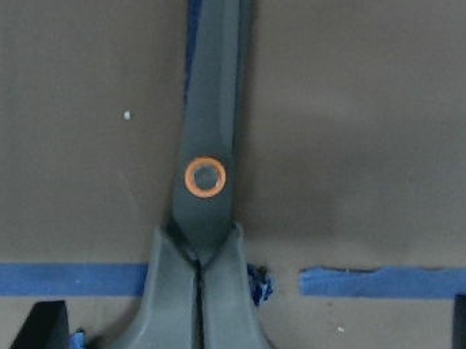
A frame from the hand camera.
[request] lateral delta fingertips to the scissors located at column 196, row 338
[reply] 16 mm left
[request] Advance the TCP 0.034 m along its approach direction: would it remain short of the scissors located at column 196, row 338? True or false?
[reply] false
